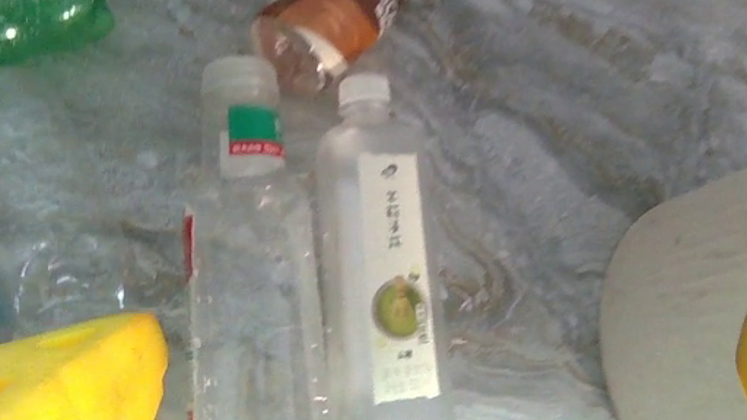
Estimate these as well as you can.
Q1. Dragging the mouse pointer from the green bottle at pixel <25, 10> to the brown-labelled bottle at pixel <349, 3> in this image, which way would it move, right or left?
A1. right

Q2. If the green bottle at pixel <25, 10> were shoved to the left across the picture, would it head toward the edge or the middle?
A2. the edge

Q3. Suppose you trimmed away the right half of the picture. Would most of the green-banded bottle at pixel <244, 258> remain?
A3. yes

